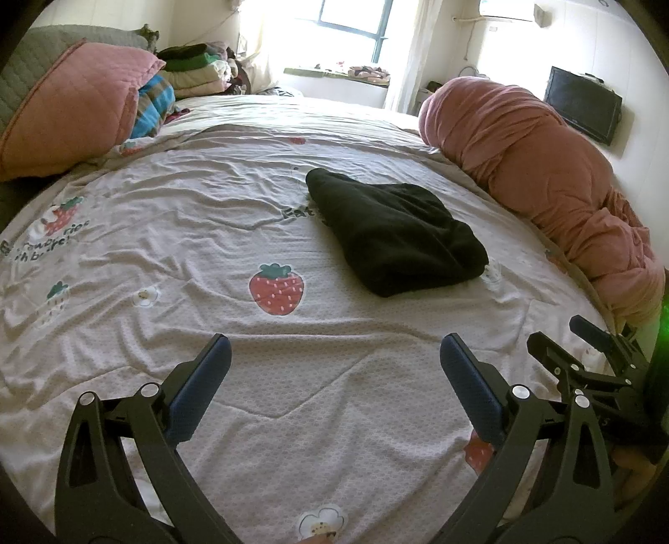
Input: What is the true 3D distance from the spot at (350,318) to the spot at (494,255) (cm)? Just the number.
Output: 31.4
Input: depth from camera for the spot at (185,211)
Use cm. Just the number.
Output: 33.1
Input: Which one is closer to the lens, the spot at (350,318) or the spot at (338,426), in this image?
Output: spot at (338,426)
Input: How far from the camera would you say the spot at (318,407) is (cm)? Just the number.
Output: 17.0
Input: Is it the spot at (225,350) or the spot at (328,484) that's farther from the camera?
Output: spot at (328,484)
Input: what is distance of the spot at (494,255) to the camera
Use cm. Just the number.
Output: 38.8
